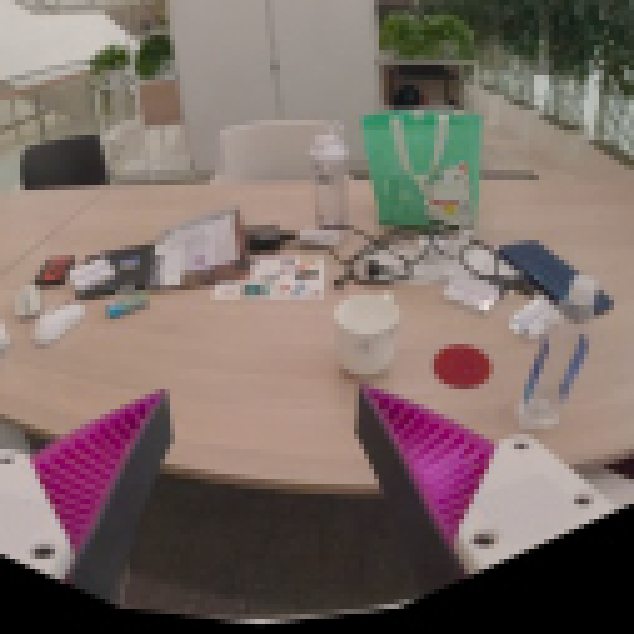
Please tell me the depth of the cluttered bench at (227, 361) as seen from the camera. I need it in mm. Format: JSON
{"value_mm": 658}
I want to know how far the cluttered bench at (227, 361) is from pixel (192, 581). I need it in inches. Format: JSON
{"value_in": 43.7}
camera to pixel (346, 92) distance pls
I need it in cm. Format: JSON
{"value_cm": 291.5}
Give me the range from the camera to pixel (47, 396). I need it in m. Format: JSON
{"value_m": 0.576}
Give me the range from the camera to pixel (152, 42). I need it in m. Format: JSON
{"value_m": 2.933}
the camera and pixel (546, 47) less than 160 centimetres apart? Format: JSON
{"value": false}
